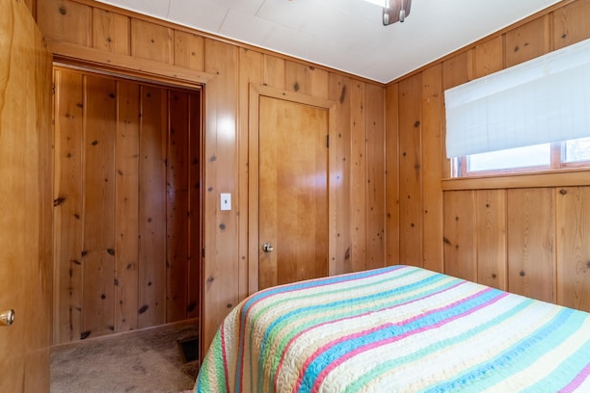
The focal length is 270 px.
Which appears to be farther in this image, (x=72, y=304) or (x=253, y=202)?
(x=72, y=304)

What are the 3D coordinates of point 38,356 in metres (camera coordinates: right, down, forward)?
(-1.16, 0.73, 1.26)

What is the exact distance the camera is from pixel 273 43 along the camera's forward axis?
2048mm

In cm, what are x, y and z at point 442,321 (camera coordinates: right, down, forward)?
(60, 51, 112)

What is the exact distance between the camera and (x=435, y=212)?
90.5 inches

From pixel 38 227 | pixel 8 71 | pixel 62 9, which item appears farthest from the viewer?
pixel 62 9

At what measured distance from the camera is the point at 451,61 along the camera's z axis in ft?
7.13

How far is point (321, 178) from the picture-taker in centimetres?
239

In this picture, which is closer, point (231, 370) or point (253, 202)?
point (231, 370)

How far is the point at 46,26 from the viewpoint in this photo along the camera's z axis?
1.52m

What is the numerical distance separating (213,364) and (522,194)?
212 cm

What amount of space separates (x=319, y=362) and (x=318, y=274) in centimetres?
151

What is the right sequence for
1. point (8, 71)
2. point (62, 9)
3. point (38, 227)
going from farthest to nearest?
point (62, 9) → point (38, 227) → point (8, 71)

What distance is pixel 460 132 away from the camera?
209 centimetres

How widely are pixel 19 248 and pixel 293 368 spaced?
1.10 m

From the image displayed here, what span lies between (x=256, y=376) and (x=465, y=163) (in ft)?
6.82

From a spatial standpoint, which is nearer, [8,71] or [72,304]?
[8,71]

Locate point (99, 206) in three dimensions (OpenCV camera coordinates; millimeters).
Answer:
(-1785, 93, 2542)

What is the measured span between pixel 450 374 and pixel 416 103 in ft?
7.34

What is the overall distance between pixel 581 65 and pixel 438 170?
101 centimetres

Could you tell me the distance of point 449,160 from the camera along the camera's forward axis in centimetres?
221

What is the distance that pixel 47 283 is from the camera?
1420 millimetres

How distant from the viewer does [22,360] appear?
1086 mm
